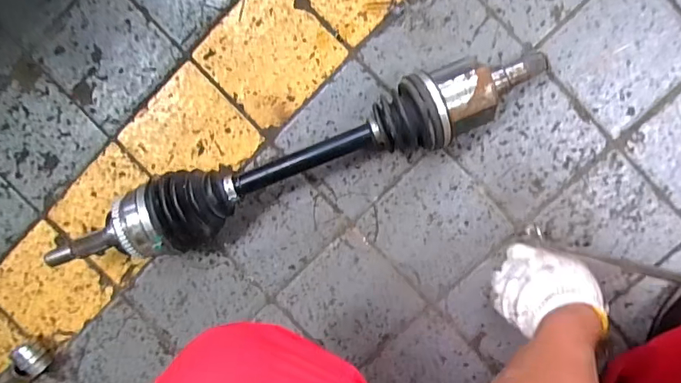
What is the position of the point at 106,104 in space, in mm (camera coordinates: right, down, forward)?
(-306, -113, 585)

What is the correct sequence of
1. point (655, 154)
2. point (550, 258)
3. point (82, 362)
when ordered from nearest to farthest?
point (550, 258) → point (655, 154) → point (82, 362)

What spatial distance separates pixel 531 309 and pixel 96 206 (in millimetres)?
564

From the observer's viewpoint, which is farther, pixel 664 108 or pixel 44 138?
pixel 44 138

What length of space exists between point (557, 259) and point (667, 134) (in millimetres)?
219

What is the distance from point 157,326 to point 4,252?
0.790 ft

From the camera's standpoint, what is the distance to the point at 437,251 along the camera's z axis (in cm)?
58.7

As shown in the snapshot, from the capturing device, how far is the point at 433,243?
1.920 feet

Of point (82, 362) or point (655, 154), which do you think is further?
point (82, 362)

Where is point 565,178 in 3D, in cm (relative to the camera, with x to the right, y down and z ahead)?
(28.3, -1.6, 56.3)

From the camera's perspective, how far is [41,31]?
574 millimetres

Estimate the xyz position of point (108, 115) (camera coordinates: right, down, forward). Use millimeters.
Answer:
(-303, -99, 586)

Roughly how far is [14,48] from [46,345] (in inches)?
16.20

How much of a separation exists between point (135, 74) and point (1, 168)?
0.229 metres

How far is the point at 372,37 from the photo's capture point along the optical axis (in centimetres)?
56.0

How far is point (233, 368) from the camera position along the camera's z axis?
35.4 centimetres

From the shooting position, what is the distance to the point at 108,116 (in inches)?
23.09

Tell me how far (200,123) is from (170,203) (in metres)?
0.127

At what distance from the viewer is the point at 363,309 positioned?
60.5 cm

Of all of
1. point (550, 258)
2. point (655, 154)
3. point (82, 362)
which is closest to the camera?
point (550, 258)

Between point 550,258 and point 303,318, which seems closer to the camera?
point 550,258

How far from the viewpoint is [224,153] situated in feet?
1.937

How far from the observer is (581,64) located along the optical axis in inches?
21.41
